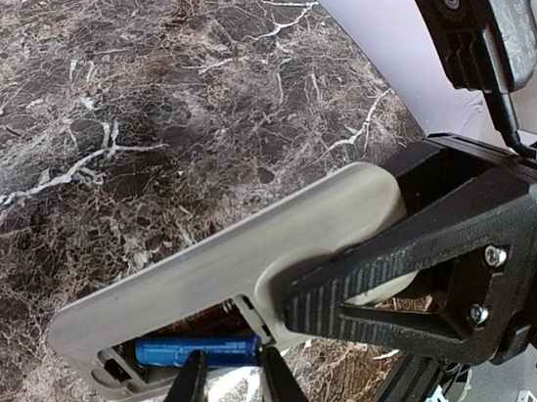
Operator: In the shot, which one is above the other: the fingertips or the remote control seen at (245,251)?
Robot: the remote control seen at (245,251)
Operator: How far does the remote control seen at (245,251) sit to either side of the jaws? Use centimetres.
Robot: 0.3 centimetres to the right
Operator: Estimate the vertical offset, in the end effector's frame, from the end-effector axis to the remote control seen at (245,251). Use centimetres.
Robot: 3.2 centimetres up
